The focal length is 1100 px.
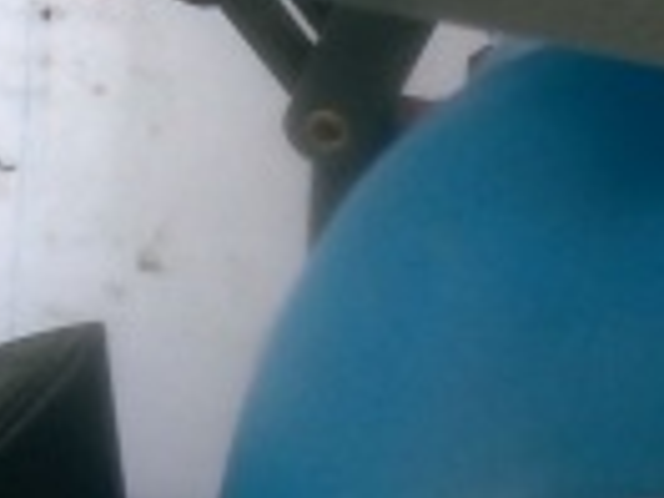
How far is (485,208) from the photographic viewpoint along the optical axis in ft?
0.246

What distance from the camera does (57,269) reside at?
345mm

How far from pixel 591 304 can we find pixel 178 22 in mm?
268

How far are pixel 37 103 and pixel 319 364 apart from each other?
10.78 inches

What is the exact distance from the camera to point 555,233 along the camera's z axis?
0.072 m

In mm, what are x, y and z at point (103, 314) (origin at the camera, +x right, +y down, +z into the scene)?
(-68, 20, 346)

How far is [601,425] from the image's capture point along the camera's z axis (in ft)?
0.214

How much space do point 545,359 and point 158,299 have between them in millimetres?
281

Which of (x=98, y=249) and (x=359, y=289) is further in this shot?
(x=98, y=249)

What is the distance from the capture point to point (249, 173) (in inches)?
12.95

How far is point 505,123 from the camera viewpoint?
7.8cm

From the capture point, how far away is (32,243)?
0.344 meters

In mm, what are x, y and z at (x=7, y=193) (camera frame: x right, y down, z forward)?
(-95, -16, 342)

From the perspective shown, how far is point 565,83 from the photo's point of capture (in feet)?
0.255

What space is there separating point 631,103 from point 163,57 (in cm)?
26.3

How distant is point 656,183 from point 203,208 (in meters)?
0.268

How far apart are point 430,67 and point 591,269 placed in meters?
0.249

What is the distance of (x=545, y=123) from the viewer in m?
0.076

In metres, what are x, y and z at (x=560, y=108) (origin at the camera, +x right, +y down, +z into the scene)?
(0.016, -0.010, 0.077)
